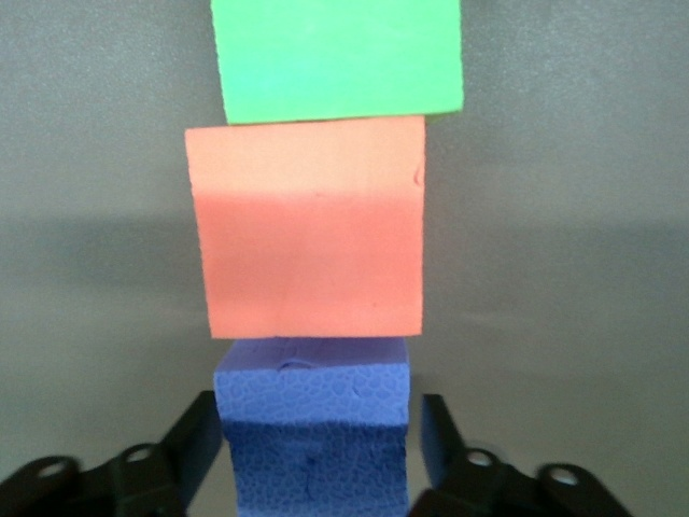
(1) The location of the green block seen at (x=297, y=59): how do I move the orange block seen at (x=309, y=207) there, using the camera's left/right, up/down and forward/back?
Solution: left 2 mm, up 33 mm, back 7 mm
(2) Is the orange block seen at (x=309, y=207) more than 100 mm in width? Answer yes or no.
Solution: no
